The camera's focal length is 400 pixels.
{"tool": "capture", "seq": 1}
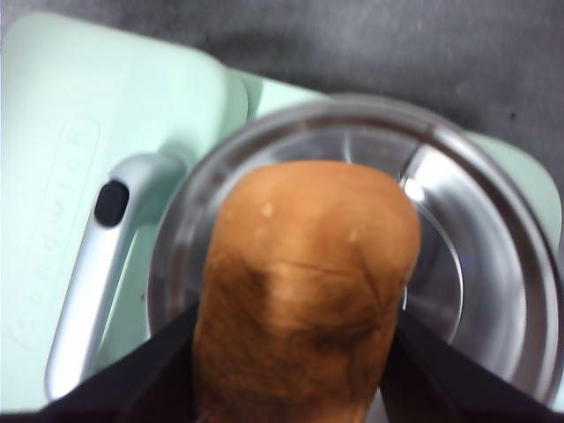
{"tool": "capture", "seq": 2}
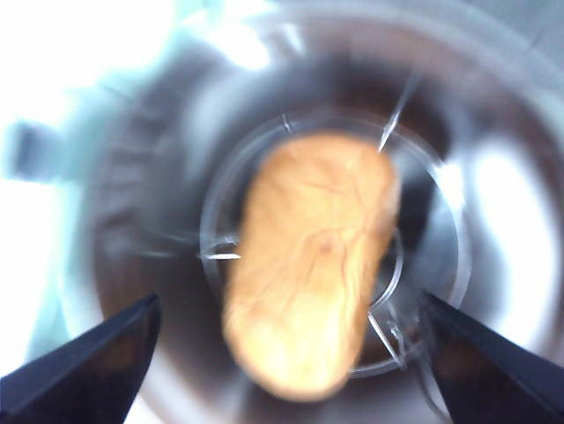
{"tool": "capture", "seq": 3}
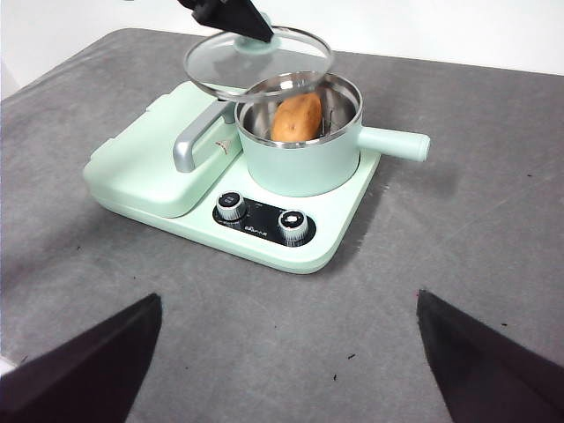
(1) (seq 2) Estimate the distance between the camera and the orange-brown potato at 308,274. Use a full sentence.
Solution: The orange-brown potato at 308,274 appears at a camera distance of 13.9 centimeters.
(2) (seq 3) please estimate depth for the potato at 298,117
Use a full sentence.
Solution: The distance from the camera to the potato at 298,117 is 47.1 centimeters.
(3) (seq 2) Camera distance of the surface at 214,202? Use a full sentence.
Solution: In camera coordinates, the surface at 214,202 has a depth of 20.7 centimeters.
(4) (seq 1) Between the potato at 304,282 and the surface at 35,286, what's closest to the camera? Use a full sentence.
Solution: Weighing the potato at 304,282 against the surface at 35,286 for camera distance, the nearer is the potato at 304,282.
